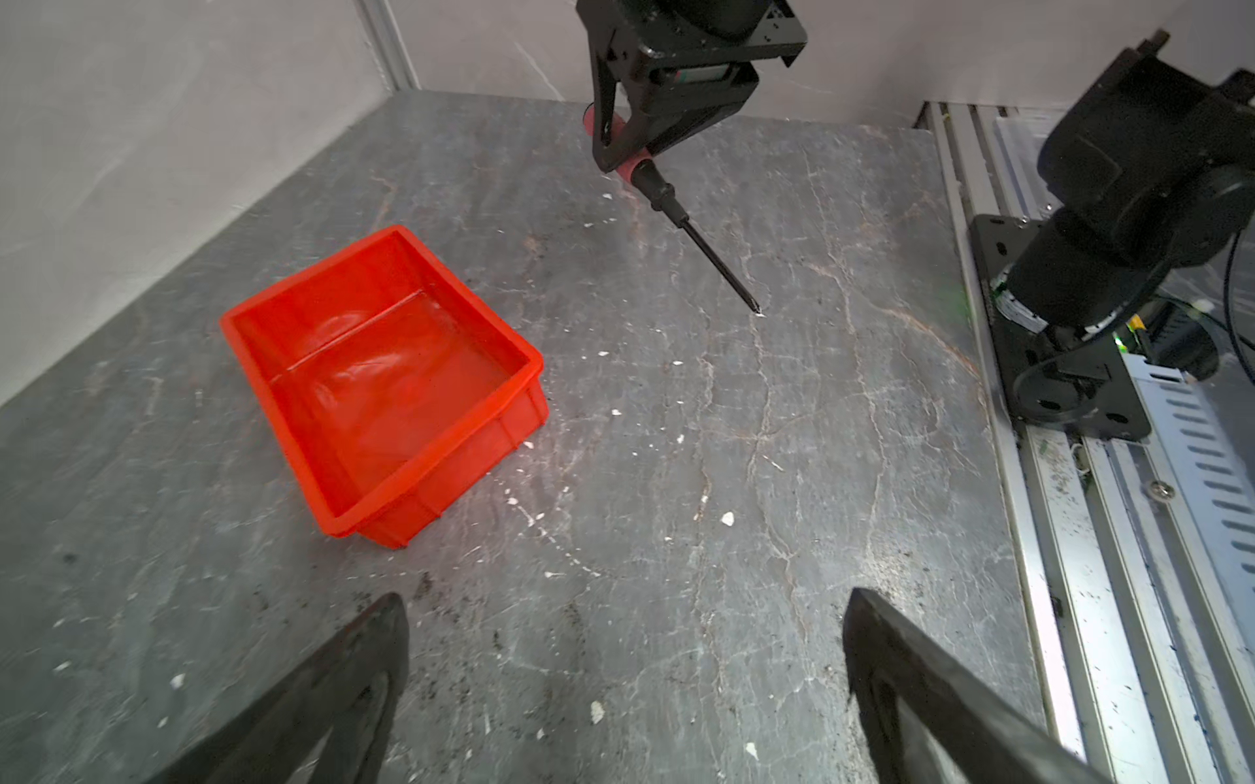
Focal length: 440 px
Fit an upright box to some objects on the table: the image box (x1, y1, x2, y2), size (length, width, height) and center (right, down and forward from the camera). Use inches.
- red plastic bin: [221, 226, 548, 547], [8.0, 5.4, 2.5], [-6.2, -0.5, 11.9] in

